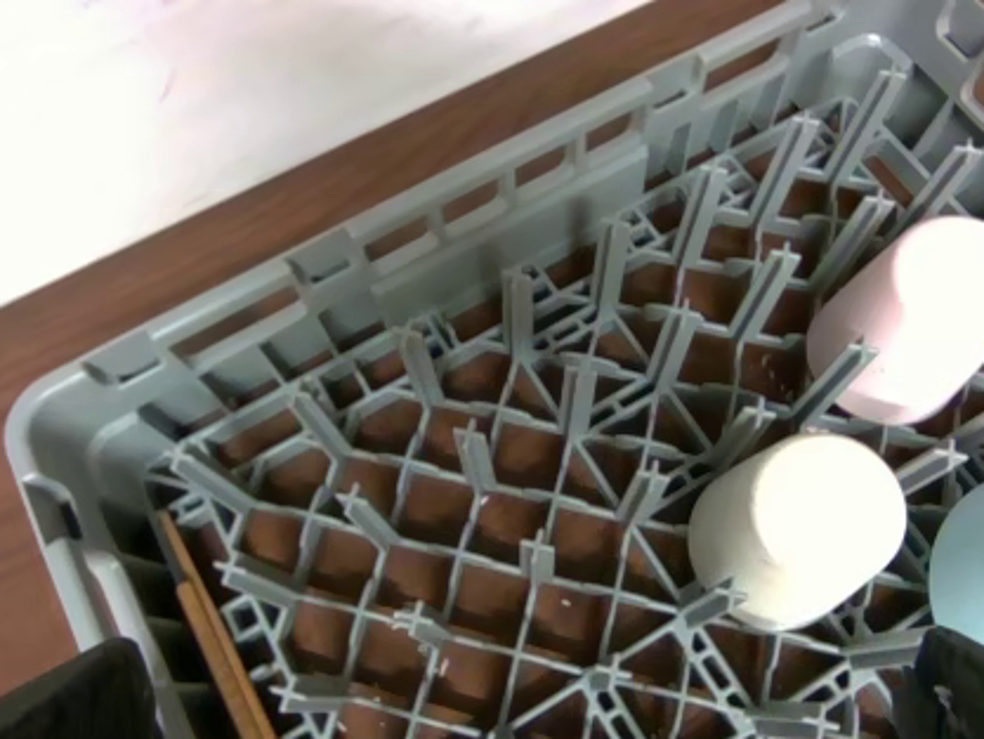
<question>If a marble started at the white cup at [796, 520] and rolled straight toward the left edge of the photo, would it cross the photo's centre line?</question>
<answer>yes</answer>
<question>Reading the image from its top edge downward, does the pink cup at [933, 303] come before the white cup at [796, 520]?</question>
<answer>yes</answer>
